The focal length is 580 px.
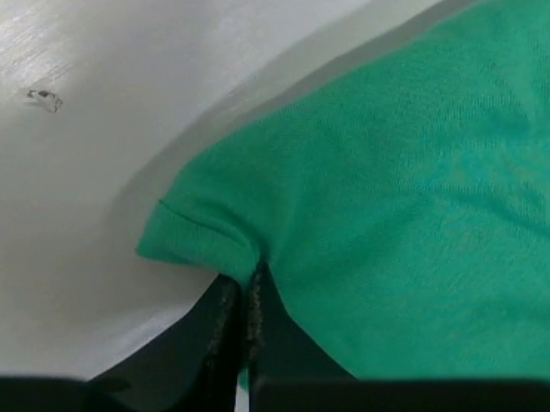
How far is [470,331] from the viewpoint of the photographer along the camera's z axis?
0.163 metres

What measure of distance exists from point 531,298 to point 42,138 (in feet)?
0.446

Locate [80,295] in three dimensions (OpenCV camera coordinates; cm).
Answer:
(-4.8, 2.2, 14.4)

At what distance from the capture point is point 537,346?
0.170 m

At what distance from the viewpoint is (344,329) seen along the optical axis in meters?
0.155

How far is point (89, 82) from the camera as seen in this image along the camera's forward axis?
13.0 centimetres

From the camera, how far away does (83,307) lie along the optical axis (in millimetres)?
145

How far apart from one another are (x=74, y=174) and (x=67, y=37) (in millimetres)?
31

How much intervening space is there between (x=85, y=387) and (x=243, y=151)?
102 mm

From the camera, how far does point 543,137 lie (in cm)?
14.8

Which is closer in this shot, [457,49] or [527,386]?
[527,386]

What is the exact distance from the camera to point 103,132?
0.438 feet

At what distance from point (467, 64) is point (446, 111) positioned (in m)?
0.011

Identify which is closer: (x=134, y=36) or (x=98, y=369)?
(x=134, y=36)

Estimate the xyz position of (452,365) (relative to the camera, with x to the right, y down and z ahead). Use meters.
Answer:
(0.050, 0.045, 0.165)

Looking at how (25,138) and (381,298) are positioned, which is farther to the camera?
(381,298)

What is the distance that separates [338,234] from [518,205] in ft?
0.163

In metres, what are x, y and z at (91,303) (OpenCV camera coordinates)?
(-0.046, 0.024, 0.145)

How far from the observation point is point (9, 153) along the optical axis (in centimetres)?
13.0

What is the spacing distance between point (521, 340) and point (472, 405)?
5.92 inches

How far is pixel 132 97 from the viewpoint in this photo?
13.3cm

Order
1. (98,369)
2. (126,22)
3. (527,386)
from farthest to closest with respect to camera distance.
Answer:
1. (98,369)
2. (126,22)
3. (527,386)

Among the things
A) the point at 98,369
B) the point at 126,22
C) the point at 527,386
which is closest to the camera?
the point at 527,386
